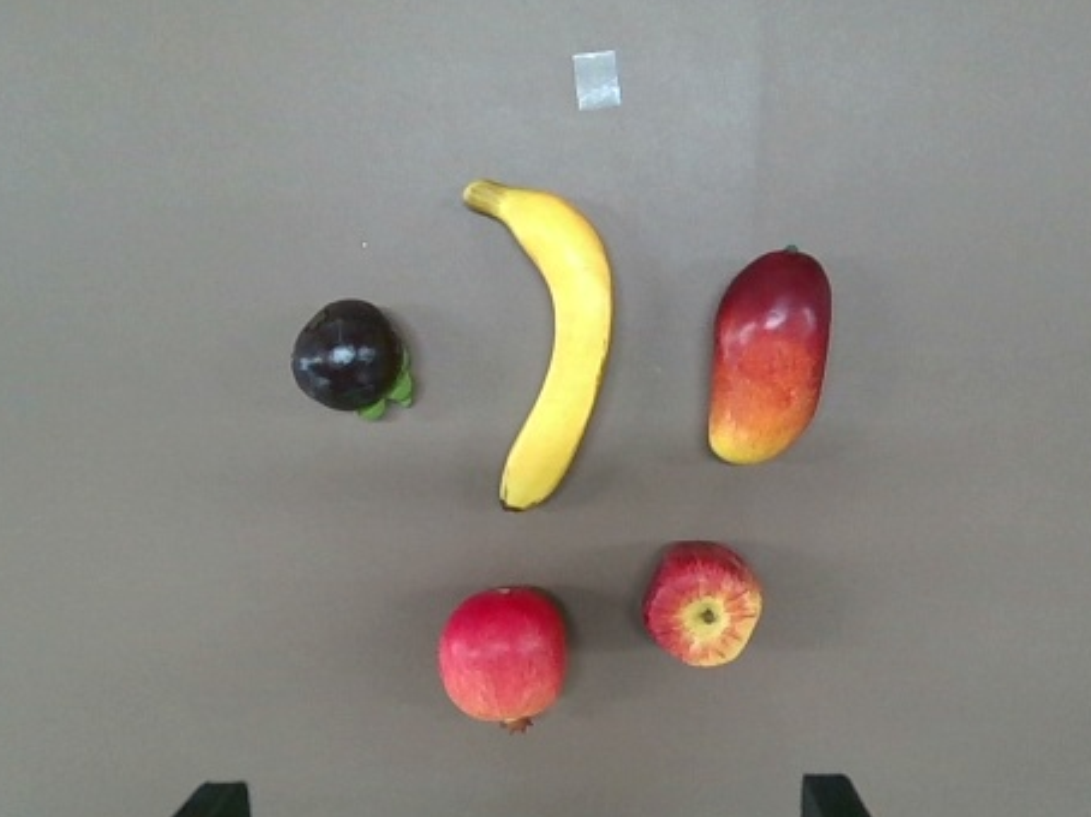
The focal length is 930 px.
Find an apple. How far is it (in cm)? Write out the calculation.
Pixel: (705, 599)
Edge pixels: (676, 656), (730, 549)
Span in pixels = sqrt((730 - 676)**2 + (656 - 549)**2) = 120 px
Actual span ~ 6.9 cm
Depth = focal length * actual span / span in pixels = 930 * 6.9 / 120 = 53.5 cm
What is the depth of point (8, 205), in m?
0.544
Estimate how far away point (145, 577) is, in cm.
59.1
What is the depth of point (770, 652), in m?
0.592
